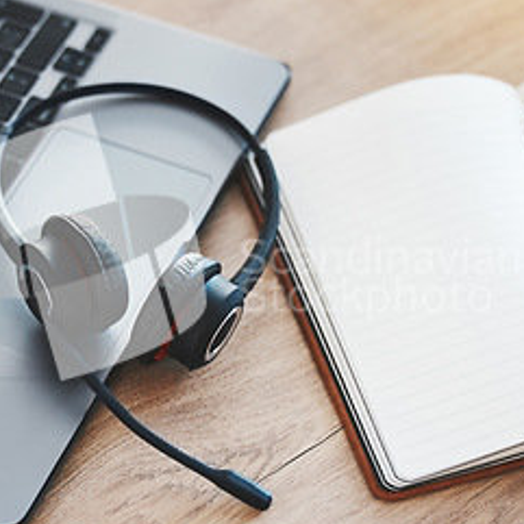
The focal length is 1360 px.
The estimate for the length of the black headset located at [101, 275] is 8 inches.
From the image, the width of the headset ear cup located at [177, 312] is estimated at 2 inches.
As the crow flies, the lined page located at [459, 272] to the headset ear cup located at [177, 312] is 6 inches.
Looking at the laptop key located at [7, 9] and the black headset located at [101, 275], the one further back is the laptop key.
